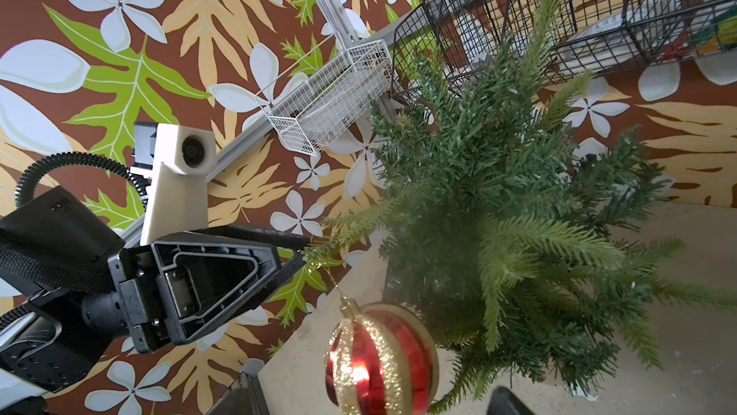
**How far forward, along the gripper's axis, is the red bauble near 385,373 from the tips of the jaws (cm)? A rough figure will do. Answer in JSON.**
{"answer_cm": 5}

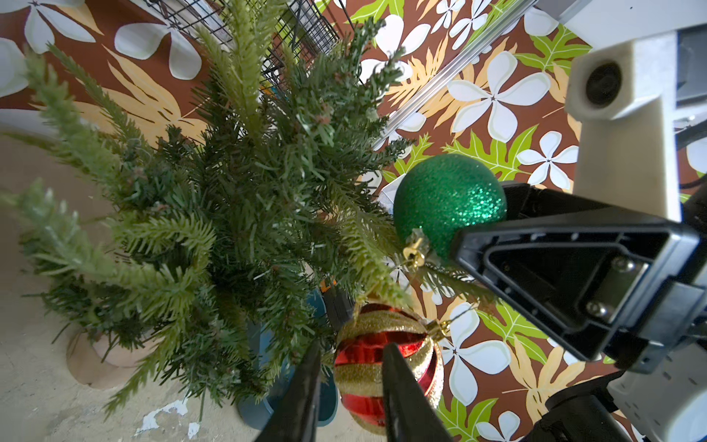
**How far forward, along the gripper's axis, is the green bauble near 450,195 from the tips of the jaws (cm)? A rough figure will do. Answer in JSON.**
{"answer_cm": 4}

